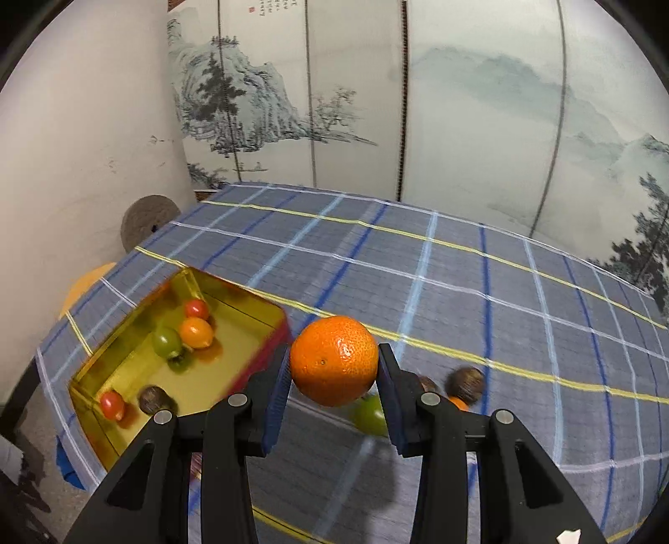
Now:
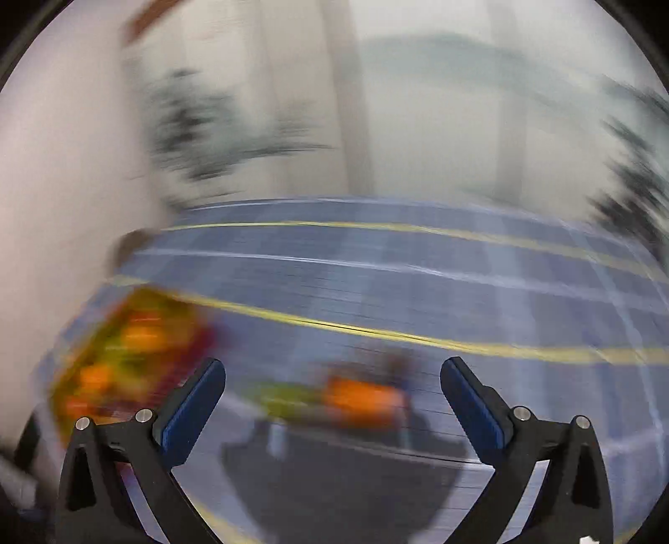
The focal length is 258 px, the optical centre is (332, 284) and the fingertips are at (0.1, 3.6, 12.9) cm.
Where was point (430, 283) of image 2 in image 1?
[479, 305]
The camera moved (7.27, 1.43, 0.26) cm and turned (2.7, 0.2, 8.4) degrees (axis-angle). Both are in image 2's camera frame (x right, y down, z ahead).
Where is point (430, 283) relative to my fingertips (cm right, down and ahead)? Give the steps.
Same point in image 1: (479, 305)
Lens distortion: too large to triangulate
Depth by eye ≈ 29.0 cm
Right of the camera ≈ 11.5 cm
Down from the camera ≈ -0.1 cm
From the fingertips = (right, down, depth) - fingertips = (11.5, -0.1, 29.0) - (0.1, 3.6, 12.9) = (11.4, -3.7, 16.1) cm
Would closing now pinch that exact spot? no
